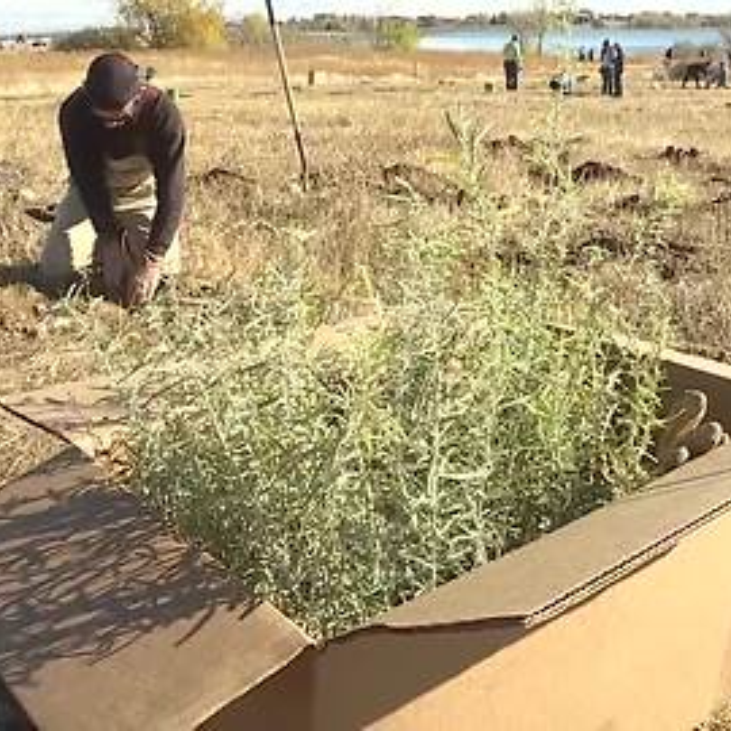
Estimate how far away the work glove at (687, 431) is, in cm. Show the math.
Opposite edges: (656, 470), (729, 435)
Real size ~ 15.2 cm
Size in pixels = sqrt((729 - 656)**2 + (470 - 435)**2) = 81 px
Focal length ~ 1220 px
Depth = focal length * real size / size in pixels = 1220 * 15.2 / 81 = 228.9 cm
